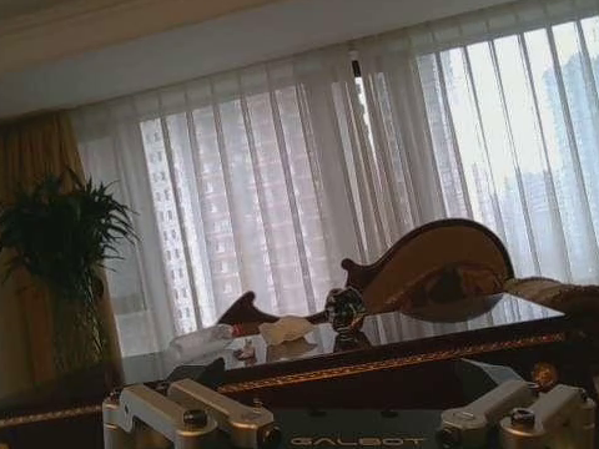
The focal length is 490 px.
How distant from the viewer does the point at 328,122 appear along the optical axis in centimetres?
322.3

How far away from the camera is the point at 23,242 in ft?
8.404

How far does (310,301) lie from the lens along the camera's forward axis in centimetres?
316.3

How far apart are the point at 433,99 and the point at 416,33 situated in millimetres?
446

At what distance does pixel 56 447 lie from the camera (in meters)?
0.943

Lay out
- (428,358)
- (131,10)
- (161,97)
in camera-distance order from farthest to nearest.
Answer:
(161,97) → (131,10) → (428,358)

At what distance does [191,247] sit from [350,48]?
1682 mm

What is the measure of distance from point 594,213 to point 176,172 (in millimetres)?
2687

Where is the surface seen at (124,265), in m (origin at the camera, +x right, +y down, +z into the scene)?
(-1.211, 0.284, 3.409)

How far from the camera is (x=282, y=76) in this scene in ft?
10.795

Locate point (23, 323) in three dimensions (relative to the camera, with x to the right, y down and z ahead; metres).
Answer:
(-1.860, 0.671, 3.301)

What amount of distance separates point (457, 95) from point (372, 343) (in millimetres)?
2629

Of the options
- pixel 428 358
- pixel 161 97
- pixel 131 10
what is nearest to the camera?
pixel 428 358

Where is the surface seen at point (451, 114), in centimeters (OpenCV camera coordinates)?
(96.7, -70.2, 311.9)

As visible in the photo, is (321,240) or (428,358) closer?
(428,358)

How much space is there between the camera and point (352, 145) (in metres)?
3.192

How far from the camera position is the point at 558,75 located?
3011 millimetres

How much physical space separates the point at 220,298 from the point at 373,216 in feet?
3.776

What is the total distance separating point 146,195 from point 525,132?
2.514 m

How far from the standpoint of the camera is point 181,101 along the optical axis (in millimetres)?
3391

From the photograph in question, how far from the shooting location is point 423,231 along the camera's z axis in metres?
2.474

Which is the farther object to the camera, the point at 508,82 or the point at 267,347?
the point at 508,82
